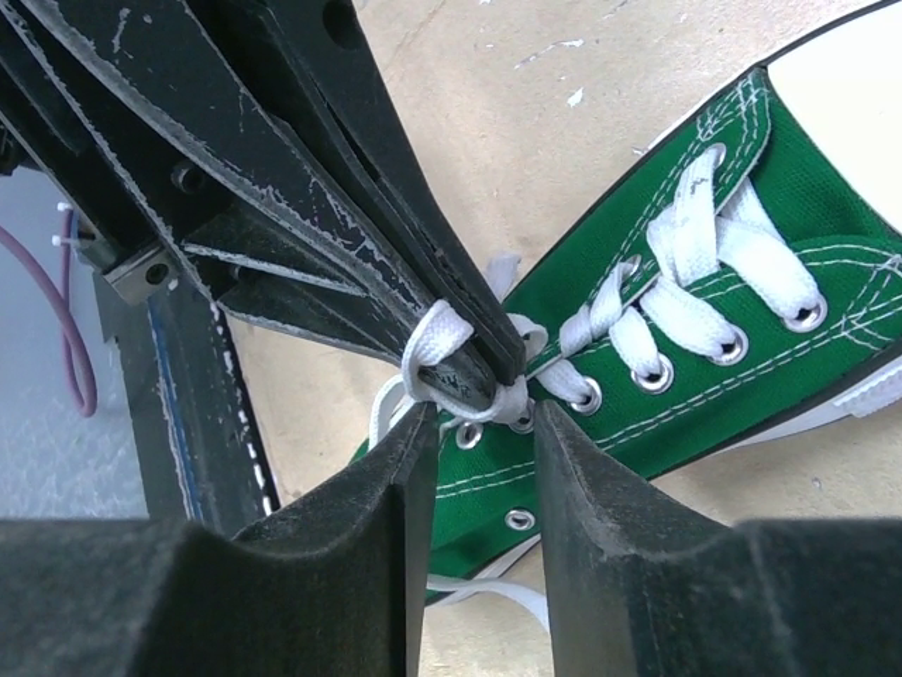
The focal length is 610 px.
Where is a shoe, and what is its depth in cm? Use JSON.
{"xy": [825, 240], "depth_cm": 12.5}
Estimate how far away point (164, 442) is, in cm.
37.2
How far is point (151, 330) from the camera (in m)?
0.397
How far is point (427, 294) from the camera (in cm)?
12.7
